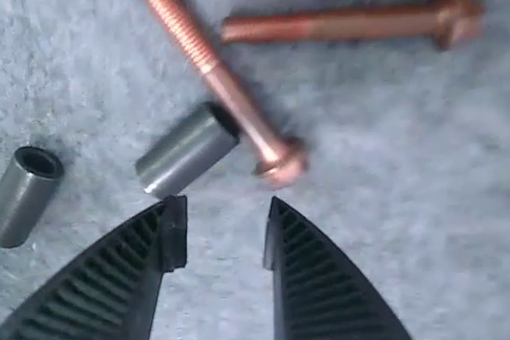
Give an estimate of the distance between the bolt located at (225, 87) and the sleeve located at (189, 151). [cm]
2.4 centimetres
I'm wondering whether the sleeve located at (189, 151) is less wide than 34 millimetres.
yes
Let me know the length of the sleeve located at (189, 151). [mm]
37 millimetres
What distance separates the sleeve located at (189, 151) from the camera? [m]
0.153 metres
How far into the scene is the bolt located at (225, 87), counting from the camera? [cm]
15.1 centimetres
